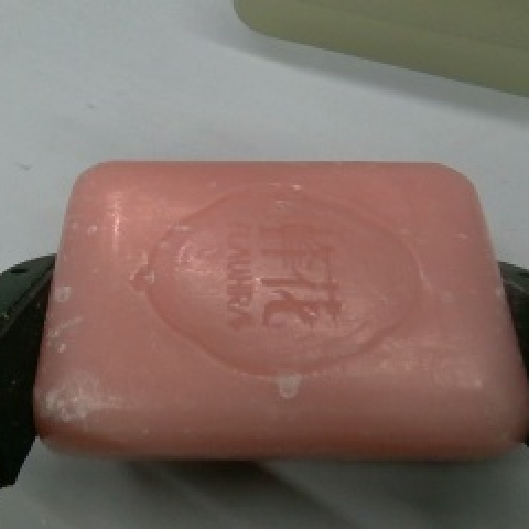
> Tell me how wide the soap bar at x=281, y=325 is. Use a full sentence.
The physical width of the soap bar at x=281, y=325 comes out to 4.8 centimeters.
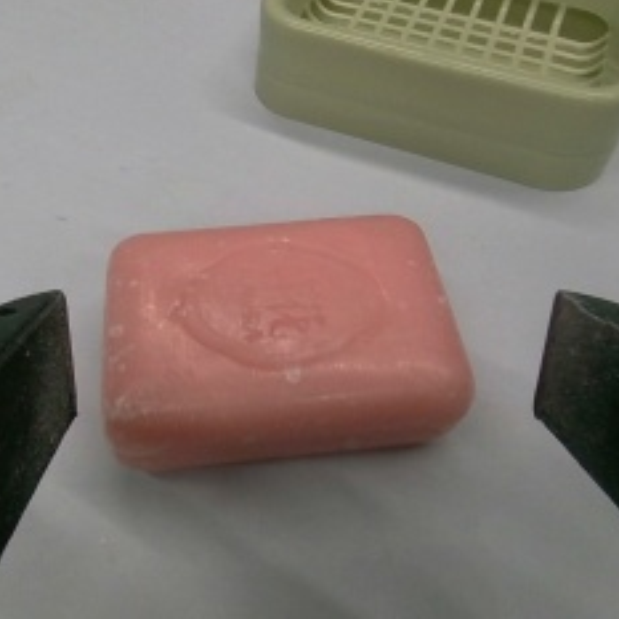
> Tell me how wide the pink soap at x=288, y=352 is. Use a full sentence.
The physical width of the pink soap at x=288, y=352 comes out to 7.4 centimeters.
